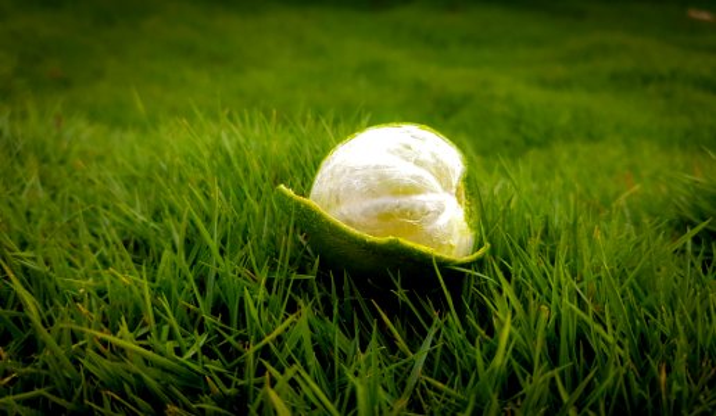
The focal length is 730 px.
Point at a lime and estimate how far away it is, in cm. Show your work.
Position in the image: (389, 201)
Edges: (283, 204), (464, 201)
Span in pixels = sqrt((464 - 283)**2 + (204 - 201)**2) = 181 px
True span ~ 5.7 cm
Depth = focal length * true span / span in pixels = 730 * 5.7 / 181 = 23.0 cm
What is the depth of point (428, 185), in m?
0.233
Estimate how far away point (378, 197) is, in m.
0.228
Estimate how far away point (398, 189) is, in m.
0.229
